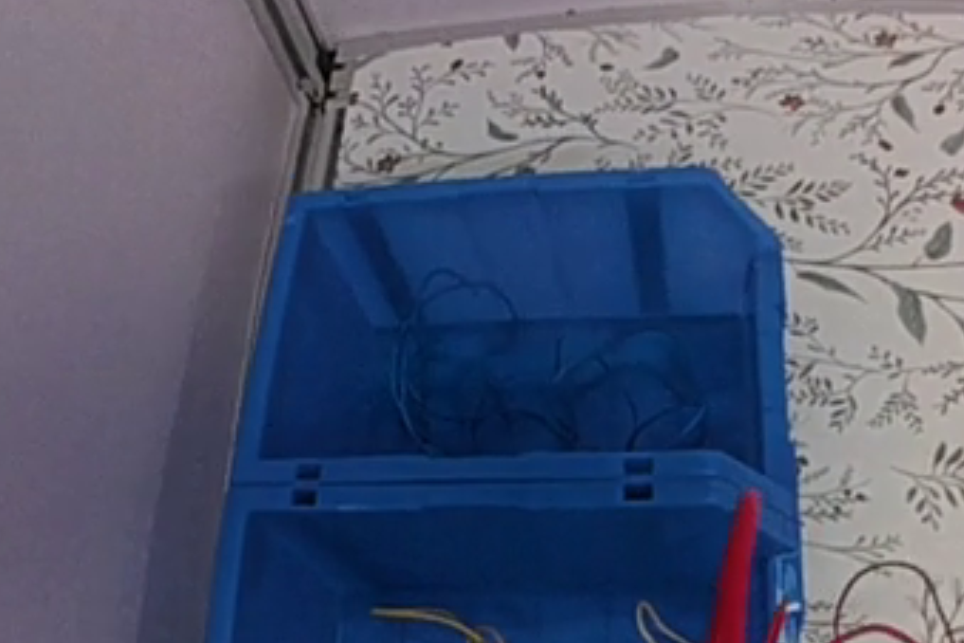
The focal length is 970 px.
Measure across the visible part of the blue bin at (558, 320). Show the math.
Actual size ≈ 24.1 cm
Edge pixels: (262, 322), (782, 330)
Apparent size = √((782 − 262)² + (330 − 322)²) = 520 px
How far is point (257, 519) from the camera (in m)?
0.38
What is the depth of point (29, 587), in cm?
36.1
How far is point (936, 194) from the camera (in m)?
0.55
